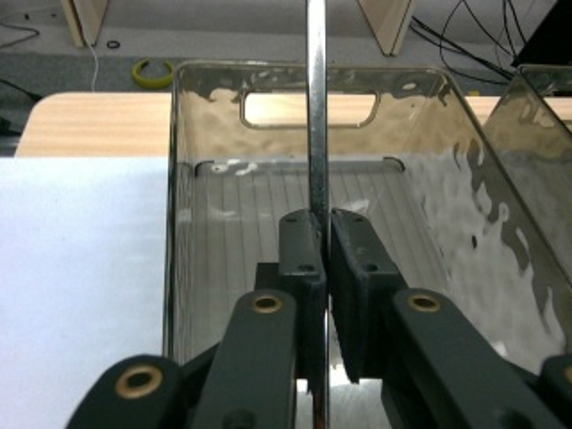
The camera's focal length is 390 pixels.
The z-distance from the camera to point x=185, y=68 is 206 mm.
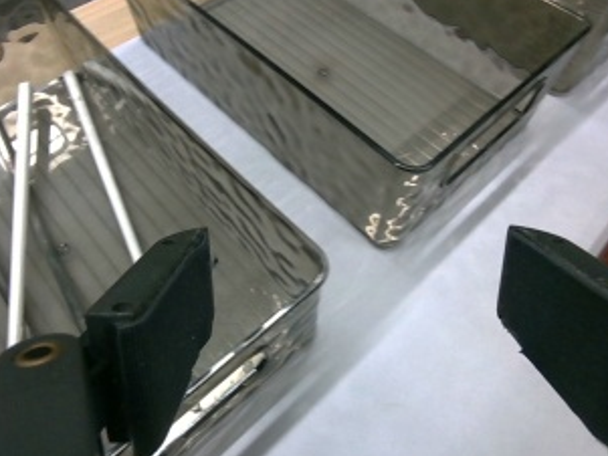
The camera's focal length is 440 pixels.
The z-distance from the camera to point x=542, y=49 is 254 mm.
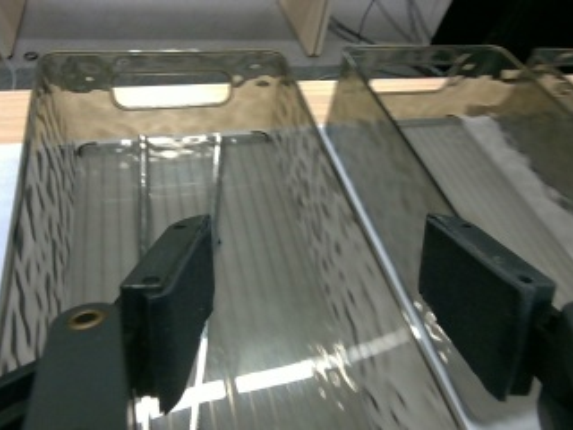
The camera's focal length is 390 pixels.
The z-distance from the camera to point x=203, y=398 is 199 mm.
